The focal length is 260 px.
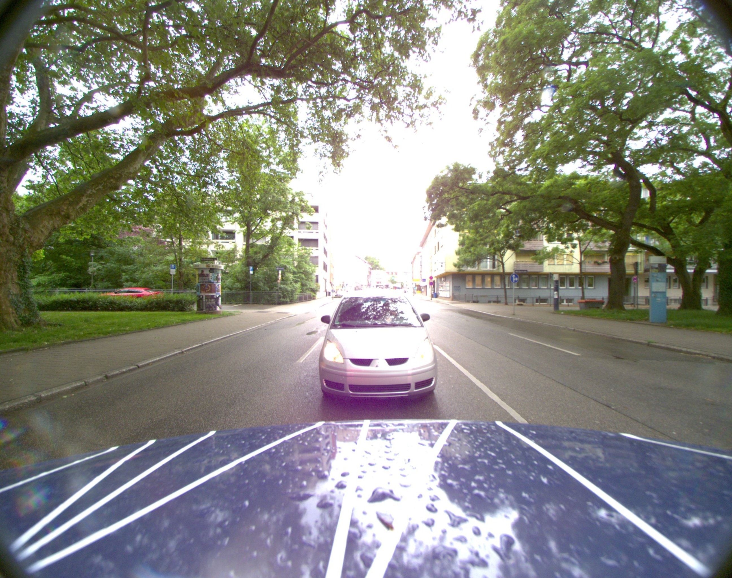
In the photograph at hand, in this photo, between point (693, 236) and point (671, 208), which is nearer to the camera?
point (693, 236)

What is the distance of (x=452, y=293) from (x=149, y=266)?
34965 millimetres

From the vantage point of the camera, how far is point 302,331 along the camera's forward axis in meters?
10.5

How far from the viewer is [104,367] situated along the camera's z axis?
5548mm

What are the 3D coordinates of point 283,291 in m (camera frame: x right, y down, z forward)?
(-8.08, -0.02, 24.60)

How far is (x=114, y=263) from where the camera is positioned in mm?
24752

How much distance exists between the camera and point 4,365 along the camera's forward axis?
5324mm

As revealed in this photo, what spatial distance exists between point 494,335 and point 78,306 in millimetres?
23199

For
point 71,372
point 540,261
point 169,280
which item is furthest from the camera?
point 169,280

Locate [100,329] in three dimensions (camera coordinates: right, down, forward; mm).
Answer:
(-8848, 1244, 8532)

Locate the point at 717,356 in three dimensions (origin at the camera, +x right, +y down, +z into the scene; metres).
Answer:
(8.75, 1.61, 6.43)

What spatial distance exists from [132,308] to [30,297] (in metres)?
10.2

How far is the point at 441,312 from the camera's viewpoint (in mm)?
18538

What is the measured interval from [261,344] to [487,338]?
7.36 m

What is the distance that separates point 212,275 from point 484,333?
13.8 m

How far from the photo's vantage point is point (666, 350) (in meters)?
7.08

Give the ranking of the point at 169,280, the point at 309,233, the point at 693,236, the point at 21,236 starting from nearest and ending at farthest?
the point at 21,236
the point at 693,236
the point at 169,280
the point at 309,233

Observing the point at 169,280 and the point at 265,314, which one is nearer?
the point at 265,314

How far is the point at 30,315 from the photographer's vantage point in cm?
740

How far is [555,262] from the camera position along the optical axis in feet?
112

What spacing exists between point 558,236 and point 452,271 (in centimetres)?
1174

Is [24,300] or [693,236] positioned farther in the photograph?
[693,236]

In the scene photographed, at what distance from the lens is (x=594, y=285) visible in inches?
1388
